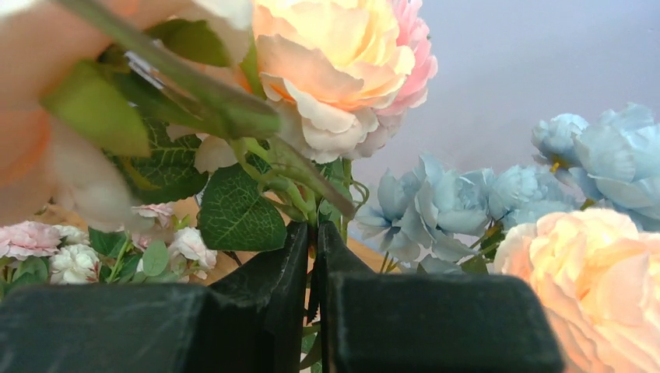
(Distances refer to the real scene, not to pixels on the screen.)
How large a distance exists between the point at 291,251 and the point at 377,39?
75 mm

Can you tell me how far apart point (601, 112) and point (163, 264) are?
0.550 metres

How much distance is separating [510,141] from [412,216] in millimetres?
285

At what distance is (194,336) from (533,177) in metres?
0.192

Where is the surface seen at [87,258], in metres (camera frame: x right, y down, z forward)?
(-0.321, 0.099, 0.443)

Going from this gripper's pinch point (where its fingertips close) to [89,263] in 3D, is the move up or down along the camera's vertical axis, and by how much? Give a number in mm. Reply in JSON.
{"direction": "down", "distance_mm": 88}

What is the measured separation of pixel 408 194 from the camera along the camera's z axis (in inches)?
8.44

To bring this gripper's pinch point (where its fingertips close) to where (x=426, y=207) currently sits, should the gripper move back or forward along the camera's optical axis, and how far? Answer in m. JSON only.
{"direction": "forward", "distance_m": 0.048}

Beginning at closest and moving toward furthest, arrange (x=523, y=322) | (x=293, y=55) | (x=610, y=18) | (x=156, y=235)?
1. (x=523, y=322)
2. (x=293, y=55)
3. (x=610, y=18)
4. (x=156, y=235)

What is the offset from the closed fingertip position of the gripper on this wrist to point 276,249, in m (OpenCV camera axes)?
(-0.010, 0.002, -0.044)

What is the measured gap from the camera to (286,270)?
0.088m

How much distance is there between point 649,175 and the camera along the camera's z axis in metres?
0.141

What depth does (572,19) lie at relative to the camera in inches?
12.81

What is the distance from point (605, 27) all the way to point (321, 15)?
359mm

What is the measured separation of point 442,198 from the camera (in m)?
0.195

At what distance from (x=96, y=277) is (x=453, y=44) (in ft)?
1.791

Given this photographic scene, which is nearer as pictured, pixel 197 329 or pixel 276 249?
pixel 197 329

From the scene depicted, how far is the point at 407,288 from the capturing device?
0.111 ft

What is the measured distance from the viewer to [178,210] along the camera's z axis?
580 millimetres

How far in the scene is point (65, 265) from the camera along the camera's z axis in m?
0.432

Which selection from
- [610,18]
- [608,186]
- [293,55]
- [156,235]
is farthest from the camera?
[156,235]

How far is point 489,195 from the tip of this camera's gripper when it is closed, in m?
0.109

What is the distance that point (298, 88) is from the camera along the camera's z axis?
10.4cm

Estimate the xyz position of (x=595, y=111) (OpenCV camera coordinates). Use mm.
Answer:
(291, -79, 358)

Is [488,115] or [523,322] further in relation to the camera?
[488,115]

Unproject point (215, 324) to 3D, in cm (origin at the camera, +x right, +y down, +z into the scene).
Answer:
(-1.4, 1.7, 4.1)
